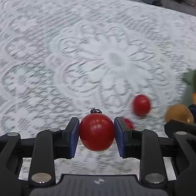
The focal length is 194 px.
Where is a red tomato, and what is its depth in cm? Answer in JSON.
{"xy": [96, 132], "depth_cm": 14.2}
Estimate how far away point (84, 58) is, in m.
0.351
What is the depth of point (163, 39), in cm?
47.6
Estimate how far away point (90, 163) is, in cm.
23.0
